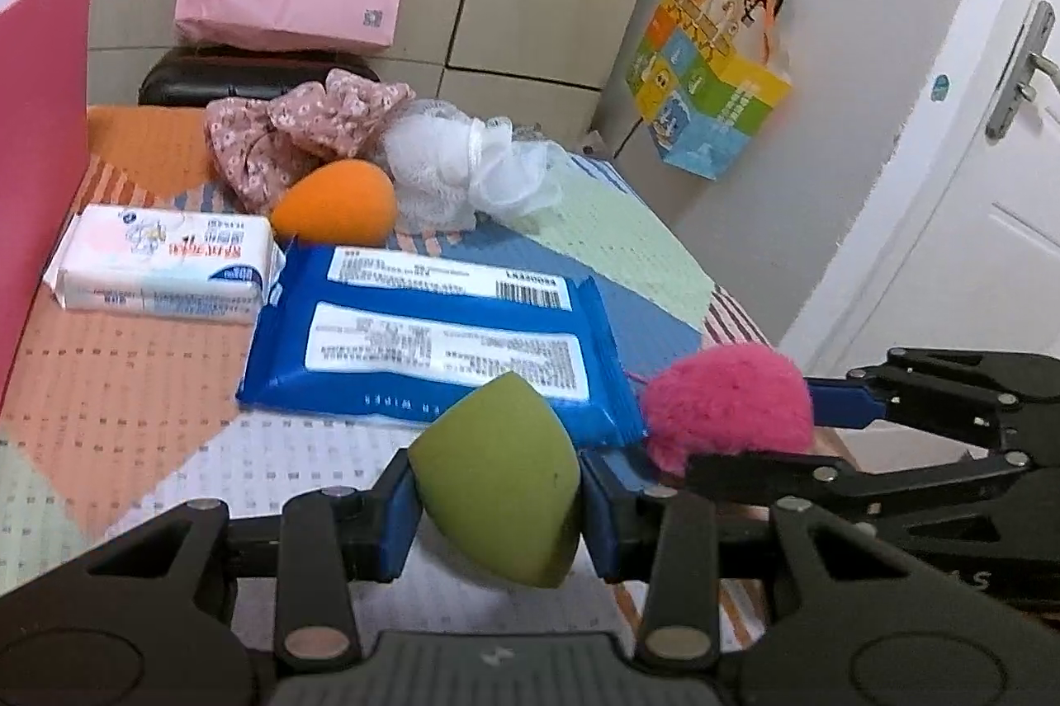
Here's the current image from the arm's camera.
Would a left-to-right scan of this photo reach the green beauty sponge at (x=497, y=461) before the white tissue pack at (x=177, y=264)?
Options: yes | no
no
Would the white tissue pack at (x=177, y=264) need a longer hook than the green beauty sponge at (x=497, y=461) to pull it in to the camera?
Options: yes | no
yes
In a mirrored, selfie-style preview of this shot, which way from the green beauty sponge at (x=497, y=461) is the white tissue pack at (x=177, y=264): left or right?
Options: left | right
right
